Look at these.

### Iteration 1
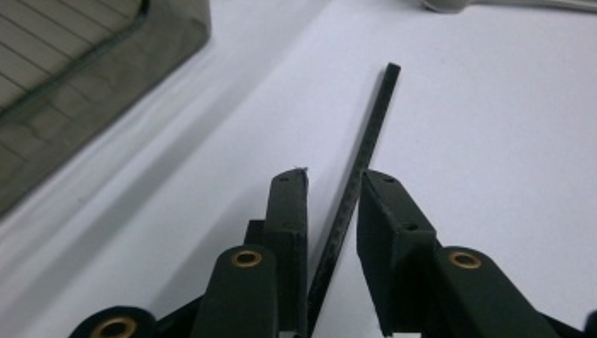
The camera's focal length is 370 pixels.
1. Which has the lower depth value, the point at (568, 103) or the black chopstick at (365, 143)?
black chopstick at (365, 143)
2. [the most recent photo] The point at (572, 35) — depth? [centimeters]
20.5

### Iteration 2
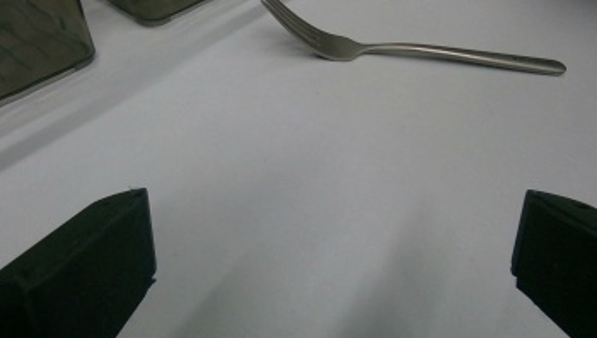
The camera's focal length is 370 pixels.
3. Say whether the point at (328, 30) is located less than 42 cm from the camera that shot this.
yes
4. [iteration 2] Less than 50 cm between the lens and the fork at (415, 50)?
yes

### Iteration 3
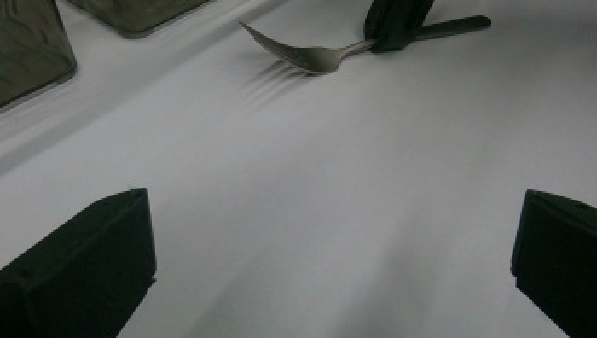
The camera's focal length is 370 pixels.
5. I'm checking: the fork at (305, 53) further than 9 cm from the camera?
yes
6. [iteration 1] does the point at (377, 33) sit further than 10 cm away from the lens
yes
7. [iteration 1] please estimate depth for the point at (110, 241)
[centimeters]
12.2
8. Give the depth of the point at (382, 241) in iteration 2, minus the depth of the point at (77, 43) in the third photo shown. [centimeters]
-5.4
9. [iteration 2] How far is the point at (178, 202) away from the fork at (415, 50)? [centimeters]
16.4
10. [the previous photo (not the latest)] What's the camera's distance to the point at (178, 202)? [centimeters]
14.2
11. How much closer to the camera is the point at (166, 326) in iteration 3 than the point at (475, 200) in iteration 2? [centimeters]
4.5
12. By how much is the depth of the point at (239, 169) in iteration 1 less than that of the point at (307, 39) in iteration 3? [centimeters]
8.8
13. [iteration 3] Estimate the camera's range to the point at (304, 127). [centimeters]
18.1
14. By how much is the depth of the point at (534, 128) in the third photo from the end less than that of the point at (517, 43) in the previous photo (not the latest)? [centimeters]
8.4
